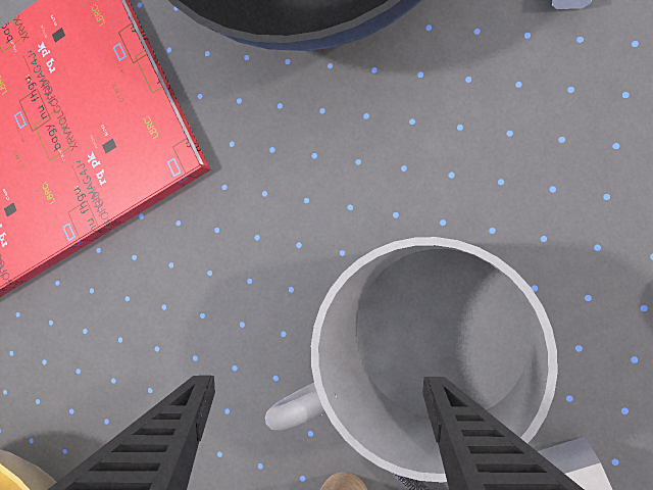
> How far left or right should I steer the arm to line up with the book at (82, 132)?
Left: 13.3 centimetres
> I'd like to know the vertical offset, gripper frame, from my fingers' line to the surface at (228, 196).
Up: 0.5 centimetres
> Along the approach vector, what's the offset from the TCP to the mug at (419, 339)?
11.7 centimetres
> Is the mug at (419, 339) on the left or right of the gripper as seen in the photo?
Right
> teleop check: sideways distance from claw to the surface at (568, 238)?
Right: 11.6 centimetres
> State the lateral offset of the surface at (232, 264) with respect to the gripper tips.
Left: 4.8 centimetres
